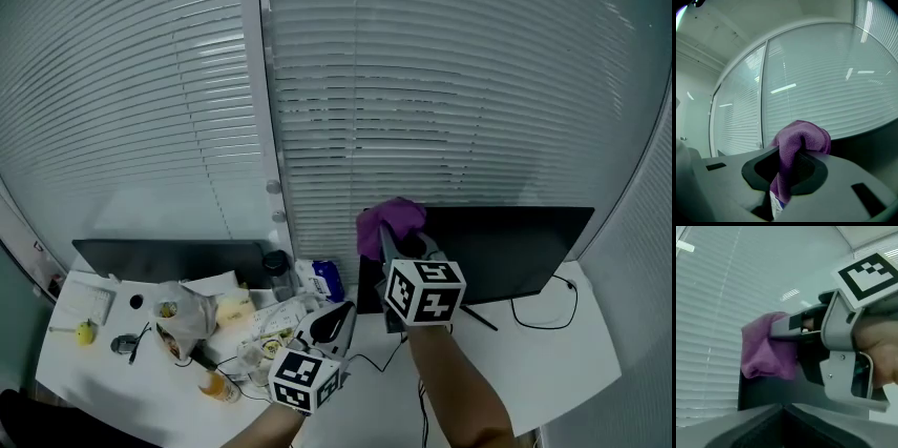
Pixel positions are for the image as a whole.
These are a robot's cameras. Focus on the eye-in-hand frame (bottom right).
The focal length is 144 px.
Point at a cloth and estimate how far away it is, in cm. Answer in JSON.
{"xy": [768, 346], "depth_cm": 21.1}
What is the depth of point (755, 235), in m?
0.469
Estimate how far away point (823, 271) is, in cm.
77.8
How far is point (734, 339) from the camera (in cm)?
38.0
